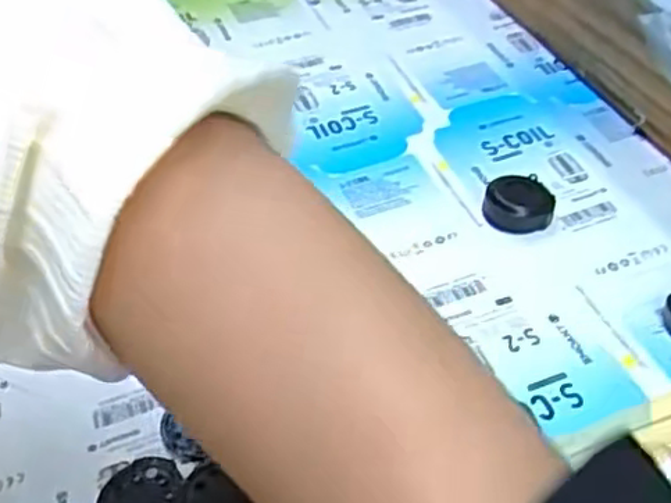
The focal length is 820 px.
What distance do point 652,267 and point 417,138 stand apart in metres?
0.134

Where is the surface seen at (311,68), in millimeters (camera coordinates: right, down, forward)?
(-13, -104, 471)

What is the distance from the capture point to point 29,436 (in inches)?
12.06

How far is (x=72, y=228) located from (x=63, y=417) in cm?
16.7

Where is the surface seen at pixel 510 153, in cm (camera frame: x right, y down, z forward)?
(8.8, -4.9, 41.0)

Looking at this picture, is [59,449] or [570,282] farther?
[570,282]

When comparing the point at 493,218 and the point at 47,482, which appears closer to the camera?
the point at 47,482

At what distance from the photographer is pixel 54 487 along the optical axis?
11.46 inches

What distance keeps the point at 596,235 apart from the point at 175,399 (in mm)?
246

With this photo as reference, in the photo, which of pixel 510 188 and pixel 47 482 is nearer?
pixel 47 482

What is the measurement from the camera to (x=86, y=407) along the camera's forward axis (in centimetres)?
31.4

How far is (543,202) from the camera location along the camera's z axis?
1.212 ft

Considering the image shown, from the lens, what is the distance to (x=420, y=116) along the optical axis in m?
0.430

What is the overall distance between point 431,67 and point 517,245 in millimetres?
148

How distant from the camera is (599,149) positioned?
40.4cm

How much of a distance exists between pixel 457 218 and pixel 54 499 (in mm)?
202

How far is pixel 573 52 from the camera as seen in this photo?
447mm

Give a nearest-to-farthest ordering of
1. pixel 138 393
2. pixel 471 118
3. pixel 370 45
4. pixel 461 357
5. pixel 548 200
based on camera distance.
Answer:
pixel 461 357 → pixel 138 393 → pixel 548 200 → pixel 471 118 → pixel 370 45

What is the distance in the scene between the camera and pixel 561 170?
0.398 m

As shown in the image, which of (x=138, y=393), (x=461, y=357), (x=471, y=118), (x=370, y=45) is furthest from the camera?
(x=370, y=45)

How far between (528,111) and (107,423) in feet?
0.853

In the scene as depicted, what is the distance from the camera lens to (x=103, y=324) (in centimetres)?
17.7

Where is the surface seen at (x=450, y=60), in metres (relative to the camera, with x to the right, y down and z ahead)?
(0.066, -0.110, 0.472)
